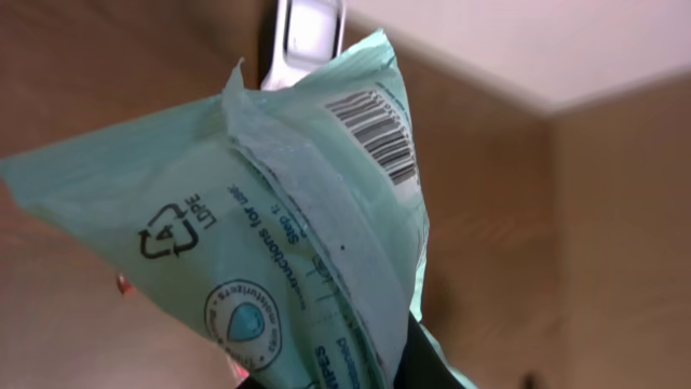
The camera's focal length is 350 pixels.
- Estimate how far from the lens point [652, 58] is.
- 668 mm
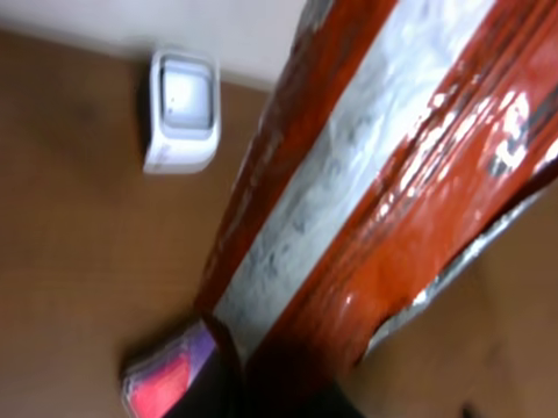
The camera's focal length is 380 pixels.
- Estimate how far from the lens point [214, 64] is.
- 564 mm
